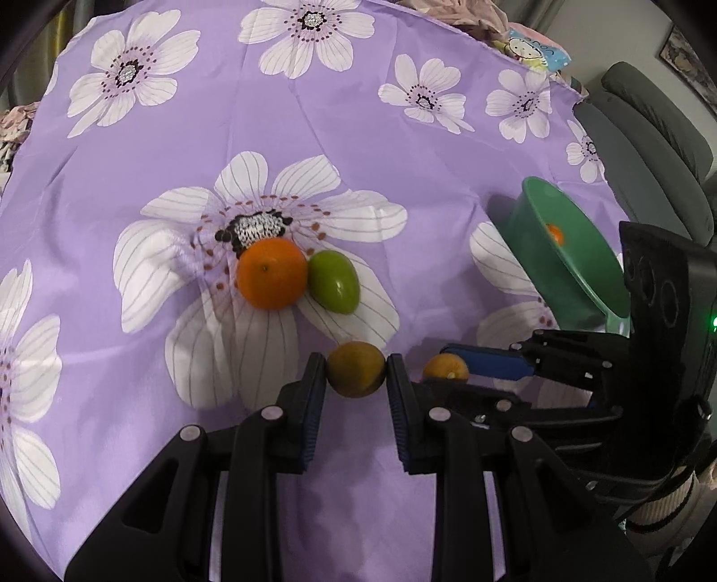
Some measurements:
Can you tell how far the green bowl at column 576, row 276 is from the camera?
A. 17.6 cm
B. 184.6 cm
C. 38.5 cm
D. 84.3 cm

A. 17.6 cm

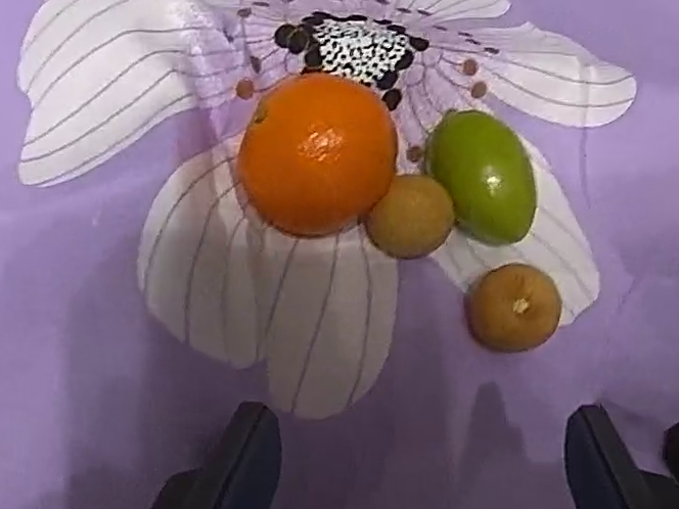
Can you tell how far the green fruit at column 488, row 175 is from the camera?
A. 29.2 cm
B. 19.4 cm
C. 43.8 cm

B. 19.4 cm

